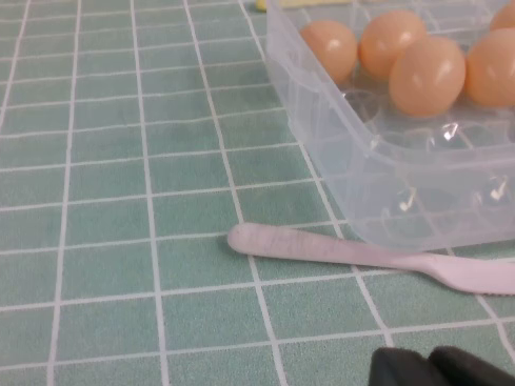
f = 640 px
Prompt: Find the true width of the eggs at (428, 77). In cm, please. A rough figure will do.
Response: Approximately 4cm.

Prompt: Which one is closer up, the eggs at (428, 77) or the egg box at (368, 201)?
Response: Pretty sure it's the egg box.

